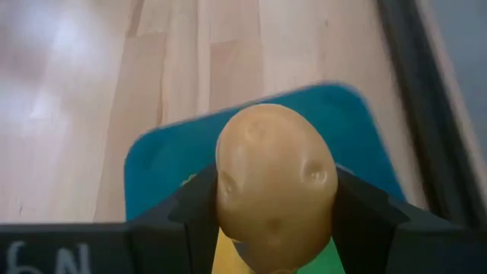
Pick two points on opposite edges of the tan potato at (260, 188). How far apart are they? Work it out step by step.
Real size ~ 4.0 cm
Edges: (217, 189), (336, 187)
Apparent size = sqrt((336 - 217)**2 + (189 - 187)**2) = 119 px
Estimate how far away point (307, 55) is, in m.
0.203
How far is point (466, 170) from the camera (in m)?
0.138
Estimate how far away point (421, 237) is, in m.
0.051
